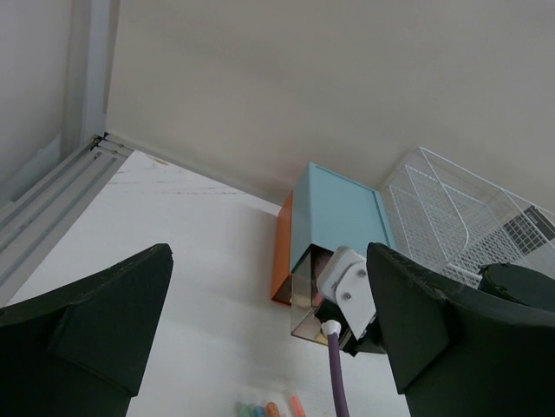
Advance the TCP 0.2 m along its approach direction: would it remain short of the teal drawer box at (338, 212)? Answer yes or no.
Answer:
yes
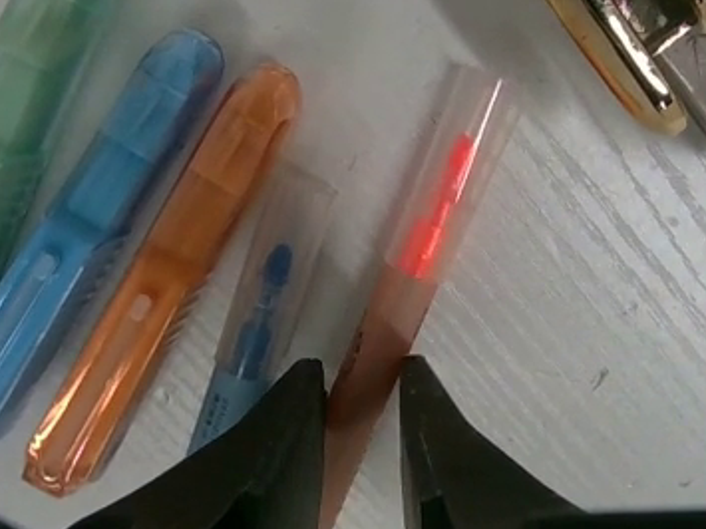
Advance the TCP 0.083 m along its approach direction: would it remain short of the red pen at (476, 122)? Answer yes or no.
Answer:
no
